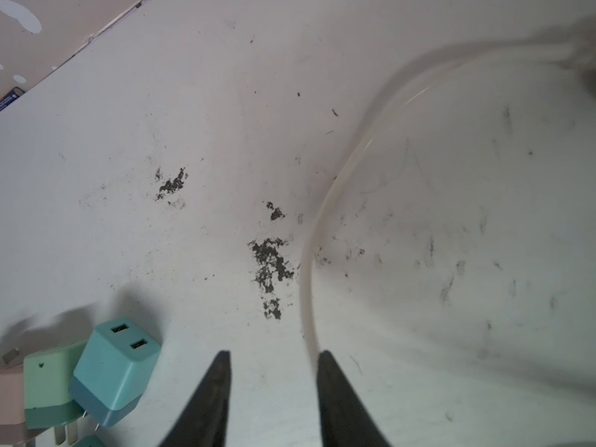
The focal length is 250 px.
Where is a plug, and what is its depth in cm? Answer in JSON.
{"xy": [5, 418], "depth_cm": 17.6}
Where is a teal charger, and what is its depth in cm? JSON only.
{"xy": [119, 357], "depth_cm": 15.6}
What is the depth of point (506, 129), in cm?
12.8
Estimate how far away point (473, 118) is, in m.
0.13
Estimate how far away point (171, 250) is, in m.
0.18
